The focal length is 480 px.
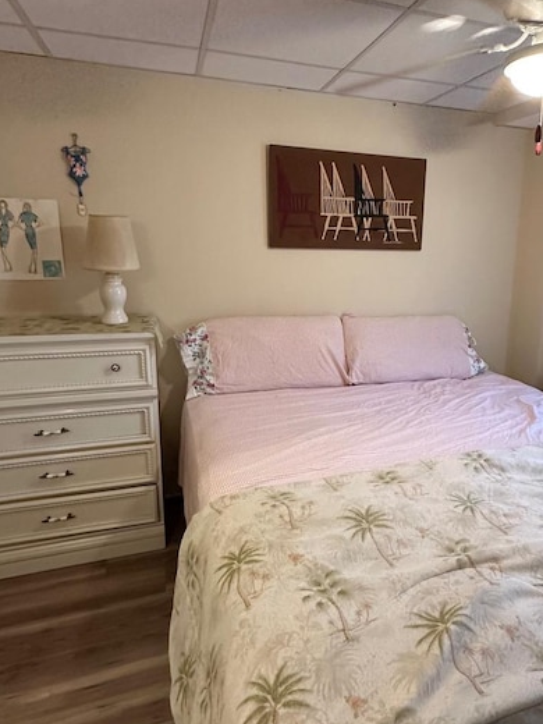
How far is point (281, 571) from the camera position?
1.15 meters

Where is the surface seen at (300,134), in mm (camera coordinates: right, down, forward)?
(170, -1274, 2606)

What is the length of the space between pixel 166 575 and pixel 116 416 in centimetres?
75

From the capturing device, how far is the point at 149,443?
2.36m

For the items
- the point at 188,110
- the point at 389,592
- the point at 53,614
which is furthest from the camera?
the point at 188,110

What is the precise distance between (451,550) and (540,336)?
2.32m

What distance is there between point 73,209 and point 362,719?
2426 mm

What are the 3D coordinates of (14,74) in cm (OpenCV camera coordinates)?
(-115, -131, 228)

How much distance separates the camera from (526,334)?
10.2 ft

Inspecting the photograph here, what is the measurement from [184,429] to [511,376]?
239cm

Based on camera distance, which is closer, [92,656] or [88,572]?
[92,656]

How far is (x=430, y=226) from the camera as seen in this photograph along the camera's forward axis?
2.90 meters

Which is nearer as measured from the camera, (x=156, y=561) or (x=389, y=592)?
(x=389, y=592)

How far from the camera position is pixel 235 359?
2516mm

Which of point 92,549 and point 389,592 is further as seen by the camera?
point 92,549

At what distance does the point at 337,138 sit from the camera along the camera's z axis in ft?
8.69

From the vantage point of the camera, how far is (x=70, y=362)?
2.20m

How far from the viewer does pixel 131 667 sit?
5.93 ft

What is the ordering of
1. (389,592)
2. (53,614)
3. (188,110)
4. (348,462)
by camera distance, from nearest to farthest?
(389,592) < (348,462) < (53,614) < (188,110)

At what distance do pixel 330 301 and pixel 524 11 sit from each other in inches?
66.9

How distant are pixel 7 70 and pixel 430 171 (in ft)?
7.35

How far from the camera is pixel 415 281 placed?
297 centimetres

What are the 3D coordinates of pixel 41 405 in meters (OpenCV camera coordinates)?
(-0.97, 0.18, 2.22)
